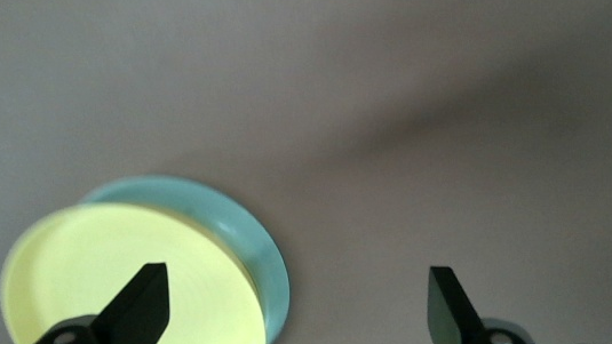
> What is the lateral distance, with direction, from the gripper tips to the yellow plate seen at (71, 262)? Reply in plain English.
17.5 cm left, more or less.
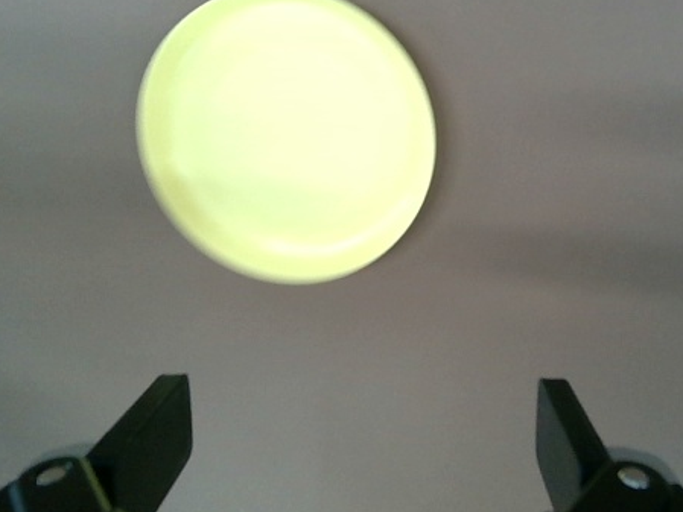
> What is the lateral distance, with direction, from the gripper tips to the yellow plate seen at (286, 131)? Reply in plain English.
6.5 cm left, more or less.
